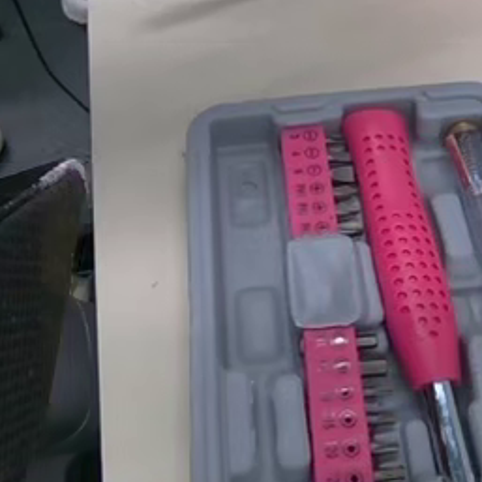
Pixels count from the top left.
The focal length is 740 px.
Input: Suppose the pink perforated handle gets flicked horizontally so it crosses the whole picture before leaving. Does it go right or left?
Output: left
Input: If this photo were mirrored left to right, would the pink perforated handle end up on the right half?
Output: no
